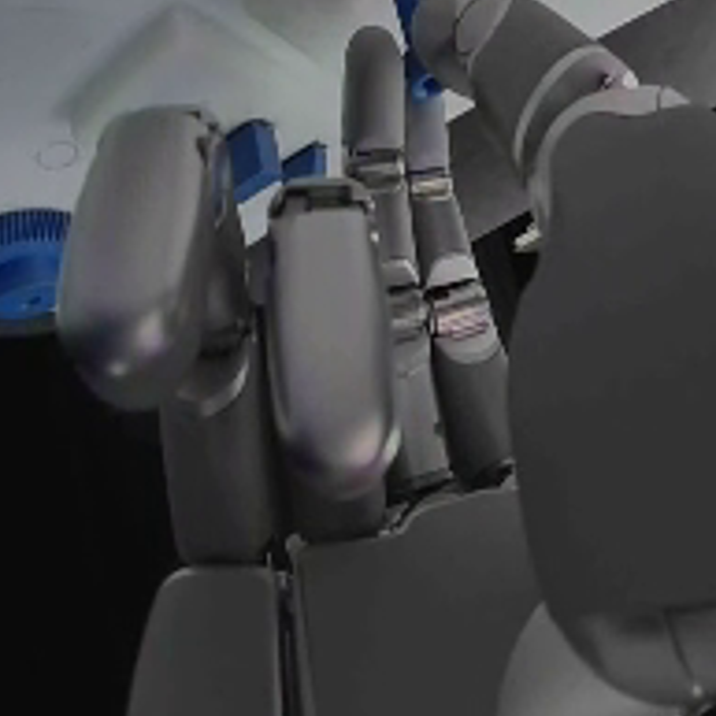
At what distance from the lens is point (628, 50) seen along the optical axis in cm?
24.1

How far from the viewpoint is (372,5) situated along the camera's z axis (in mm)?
134

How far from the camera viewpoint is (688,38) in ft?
0.828

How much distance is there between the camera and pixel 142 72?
132 mm

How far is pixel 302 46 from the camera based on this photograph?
0.478 feet

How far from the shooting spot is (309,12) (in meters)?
0.130

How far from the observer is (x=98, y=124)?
0.149 metres

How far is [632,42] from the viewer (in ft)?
0.767
